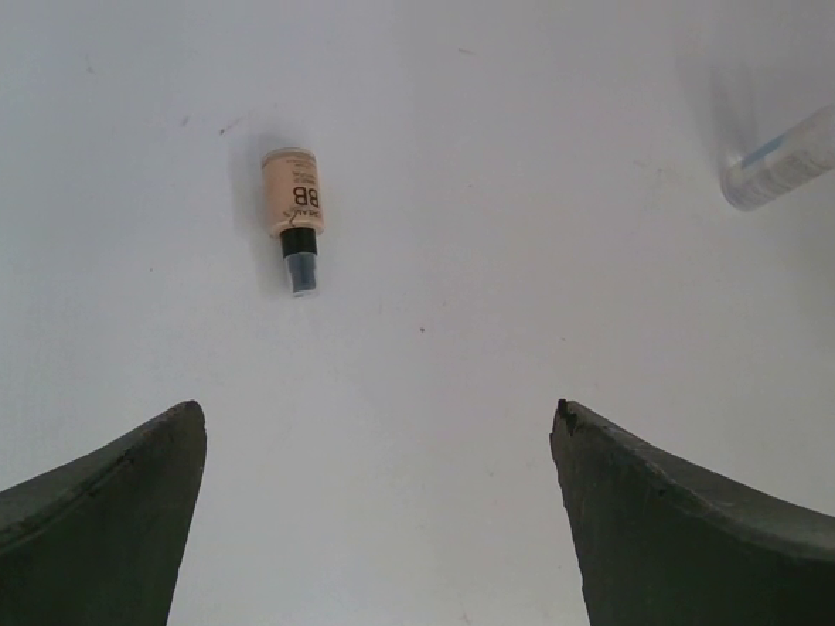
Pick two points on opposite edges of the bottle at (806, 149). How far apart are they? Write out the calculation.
Physical size ≈ 4.0 cm
Endpoints: (794, 126), (820, 175)
Size in the image = sqrt((820 - 794)^2 + (175 - 126)^2) = 55 px
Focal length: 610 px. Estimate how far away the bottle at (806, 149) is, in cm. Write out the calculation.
Depth = focal length * physical size / size in the image = 610 * 4.0 / 55 = 44.4 cm
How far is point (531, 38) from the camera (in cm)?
49.3
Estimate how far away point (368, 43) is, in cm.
46.4
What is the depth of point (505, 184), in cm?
46.1
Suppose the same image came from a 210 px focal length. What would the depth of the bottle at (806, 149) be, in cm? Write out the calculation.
Depth = focal length * physical size / size in the image = 210 * 4.0 / 55 = 15.3 cm
